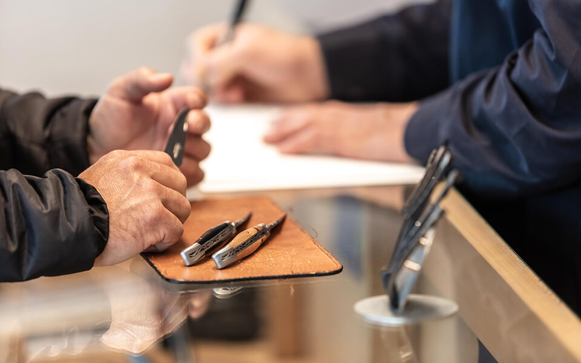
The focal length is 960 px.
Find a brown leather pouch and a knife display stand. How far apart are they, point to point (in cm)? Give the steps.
Brown leather pouch: at (256, 265), depth ≈ 91.8 cm
Knife display stand: at (414, 253), depth ≈ 86.4 cm
Offset in the image plane ≈ 14.6 cm
Depth offset = 91.8 − 86.4 = 5.4 cm
Distance = √(offset in the image plane² + depth offset²) = √(14.6² + 5.4²) = 15.6 cm
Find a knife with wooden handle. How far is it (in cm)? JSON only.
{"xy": [244, 244], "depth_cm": 92.7}
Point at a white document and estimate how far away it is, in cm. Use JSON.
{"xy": [275, 167], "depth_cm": 127.5}
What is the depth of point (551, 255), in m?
1.13
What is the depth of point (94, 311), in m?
0.87
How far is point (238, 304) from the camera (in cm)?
86.8
